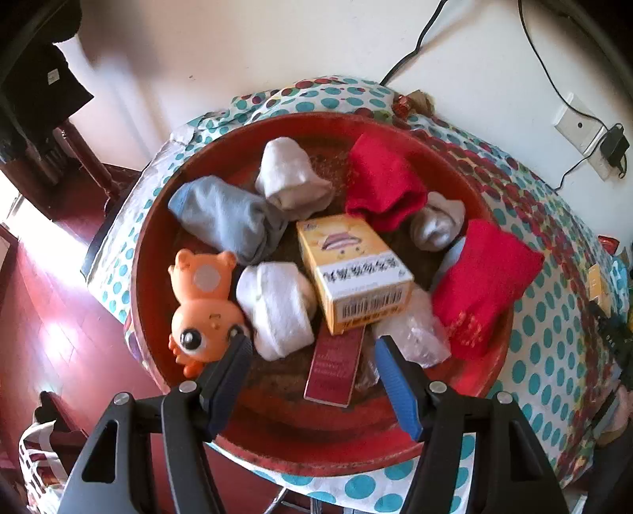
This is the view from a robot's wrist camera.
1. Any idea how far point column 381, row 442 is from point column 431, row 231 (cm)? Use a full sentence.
Point column 381, row 442 and point column 431, row 231 sit about 16.4 cm from each other.
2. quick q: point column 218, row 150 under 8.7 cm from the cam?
nope
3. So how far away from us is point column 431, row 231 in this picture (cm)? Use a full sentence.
In camera coordinates, point column 431, row 231 has a depth of 17.7 cm.
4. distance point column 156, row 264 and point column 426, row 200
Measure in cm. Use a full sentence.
The actual distance between point column 156, row 264 and point column 426, row 200 is close to 21.8 cm.
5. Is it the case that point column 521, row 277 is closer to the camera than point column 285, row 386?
yep
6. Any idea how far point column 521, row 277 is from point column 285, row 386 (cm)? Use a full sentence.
Taking depth into account, point column 521, row 277 and point column 285, row 386 are 17.6 cm apart.
